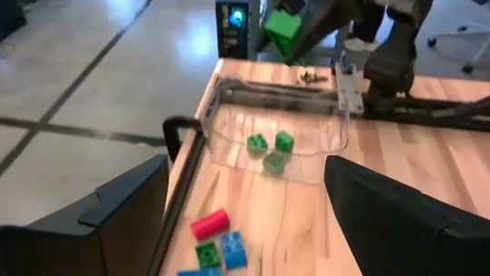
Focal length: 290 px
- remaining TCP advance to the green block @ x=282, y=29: 7.2 inches
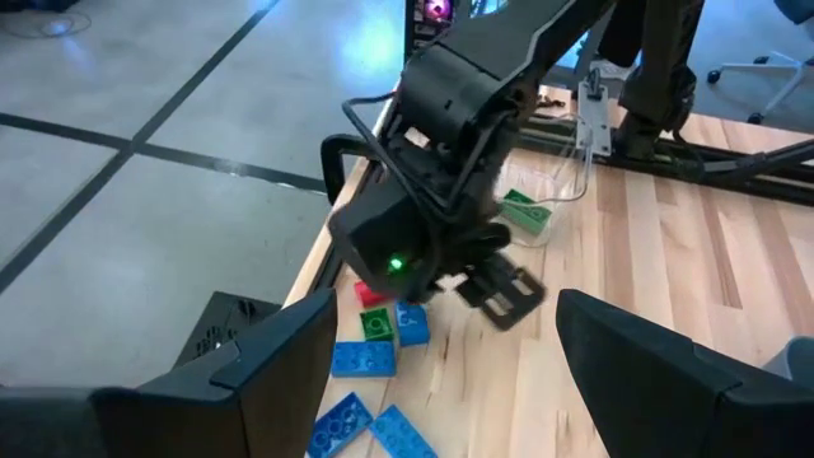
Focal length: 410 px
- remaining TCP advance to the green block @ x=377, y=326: 11.4 inches
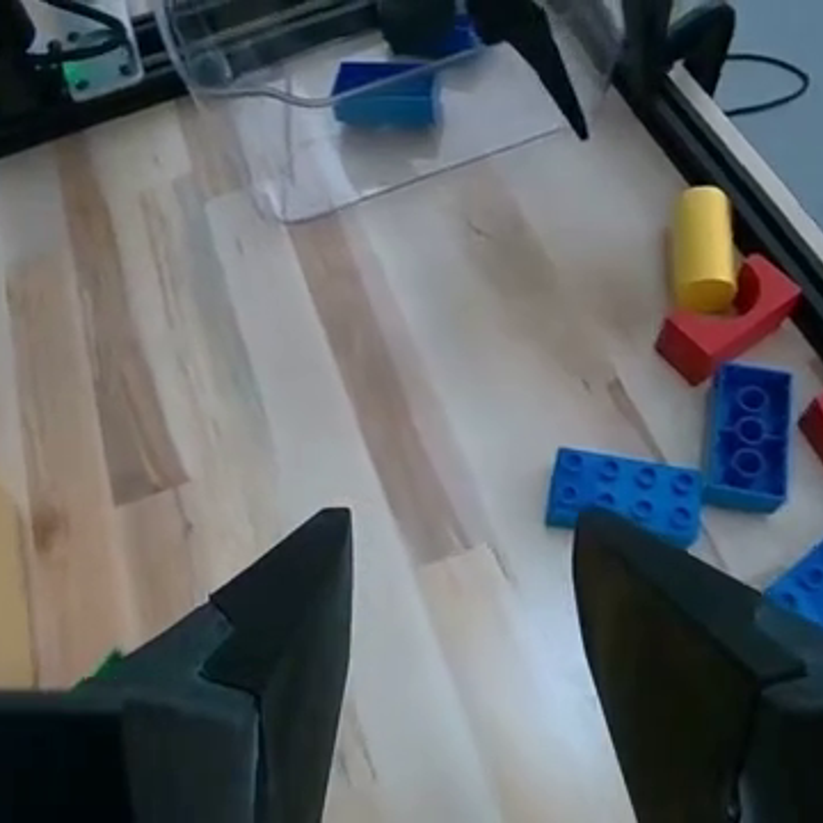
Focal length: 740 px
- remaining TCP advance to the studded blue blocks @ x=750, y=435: 8.4 inches
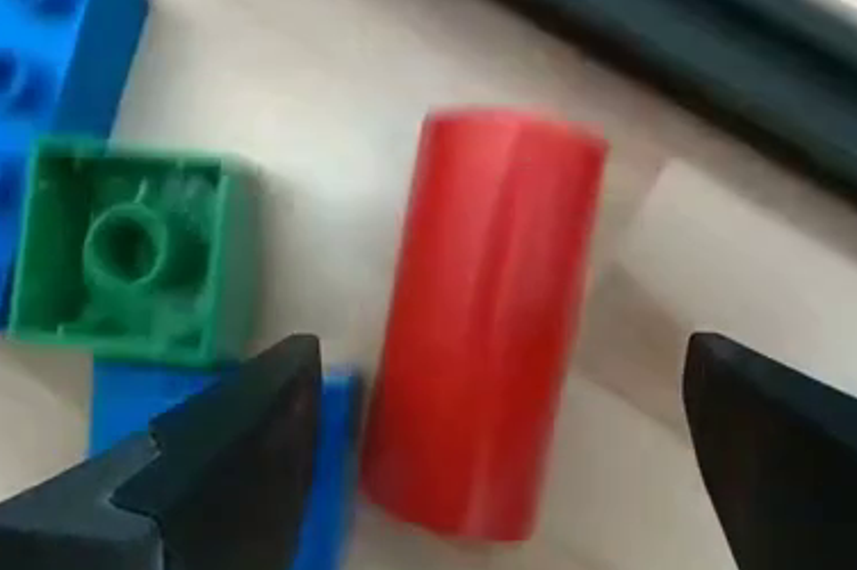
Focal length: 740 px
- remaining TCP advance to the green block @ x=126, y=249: 0.5 inches
